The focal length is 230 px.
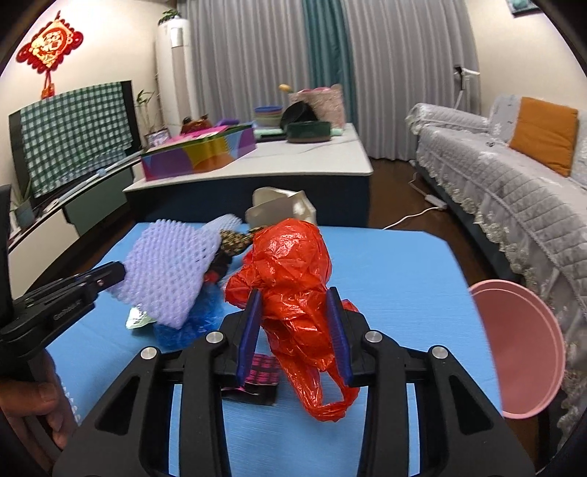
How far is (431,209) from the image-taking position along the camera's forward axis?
1059 mm

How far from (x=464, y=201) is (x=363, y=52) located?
5.514 feet

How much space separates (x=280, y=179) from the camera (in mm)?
365

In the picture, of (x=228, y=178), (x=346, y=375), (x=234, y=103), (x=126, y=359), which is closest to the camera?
(x=346, y=375)

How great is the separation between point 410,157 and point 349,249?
2.077 metres

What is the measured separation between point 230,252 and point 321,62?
208.7 centimetres

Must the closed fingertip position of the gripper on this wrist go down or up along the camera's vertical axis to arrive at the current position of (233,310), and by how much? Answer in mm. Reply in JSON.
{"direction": "down", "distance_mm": 46}

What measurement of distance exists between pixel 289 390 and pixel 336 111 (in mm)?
902

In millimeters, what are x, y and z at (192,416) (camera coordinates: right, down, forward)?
(-26, 45, 40)

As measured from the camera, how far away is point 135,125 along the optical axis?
50.06 inches

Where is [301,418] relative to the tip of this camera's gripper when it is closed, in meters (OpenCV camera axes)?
(0.005, 0.112, 0.016)

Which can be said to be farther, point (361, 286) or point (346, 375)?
point (361, 286)

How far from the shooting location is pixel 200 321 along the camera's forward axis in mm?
220

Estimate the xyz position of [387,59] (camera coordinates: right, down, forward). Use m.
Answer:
(0.855, -1.655, 1.418)

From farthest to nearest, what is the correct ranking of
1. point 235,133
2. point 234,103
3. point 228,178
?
1. point 234,103
2. point 235,133
3. point 228,178

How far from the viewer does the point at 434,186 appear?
1165 millimetres

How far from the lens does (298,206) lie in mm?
304

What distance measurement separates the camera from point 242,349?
0.073 meters

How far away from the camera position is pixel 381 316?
0.227 metres

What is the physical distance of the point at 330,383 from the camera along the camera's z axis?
0.172m

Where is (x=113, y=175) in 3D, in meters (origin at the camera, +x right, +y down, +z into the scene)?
(-1.174, -0.425, 1.077)

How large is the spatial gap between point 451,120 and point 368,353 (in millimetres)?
1848

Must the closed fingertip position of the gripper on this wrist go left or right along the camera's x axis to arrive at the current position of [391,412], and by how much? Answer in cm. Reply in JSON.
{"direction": "right", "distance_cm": 2.4}

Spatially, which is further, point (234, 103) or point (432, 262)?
point (234, 103)

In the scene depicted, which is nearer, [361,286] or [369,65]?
[361,286]

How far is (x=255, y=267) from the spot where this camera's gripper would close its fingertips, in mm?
32

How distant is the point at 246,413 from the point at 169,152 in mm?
497
